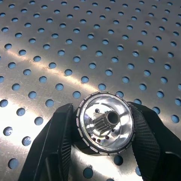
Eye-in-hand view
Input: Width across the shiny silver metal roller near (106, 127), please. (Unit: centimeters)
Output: ~3.5 centimeters
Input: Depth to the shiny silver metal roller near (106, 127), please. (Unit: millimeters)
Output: ~86 millimeters
